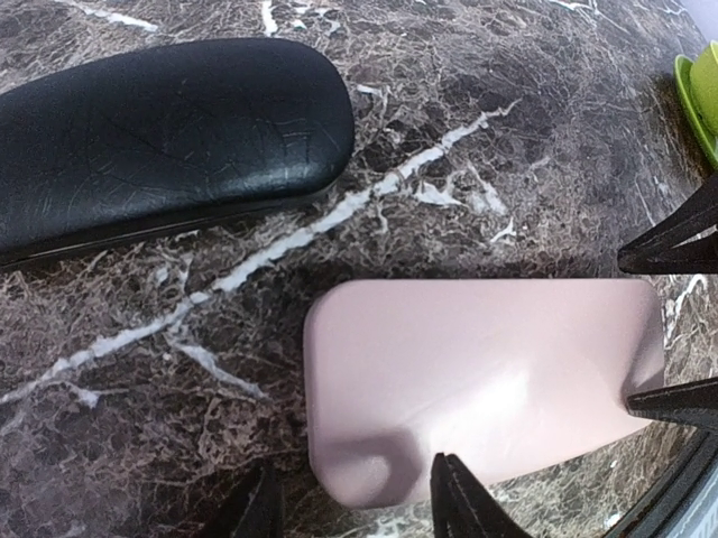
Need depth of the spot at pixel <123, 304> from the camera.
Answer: 11.8cm
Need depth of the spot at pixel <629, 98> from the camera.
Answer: 21.3cm
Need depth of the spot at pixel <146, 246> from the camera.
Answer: 12.3cm
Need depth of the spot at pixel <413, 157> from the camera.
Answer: 15.4cm
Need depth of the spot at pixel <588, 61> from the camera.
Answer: 20.7cm
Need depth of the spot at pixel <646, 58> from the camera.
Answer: 24.1cm
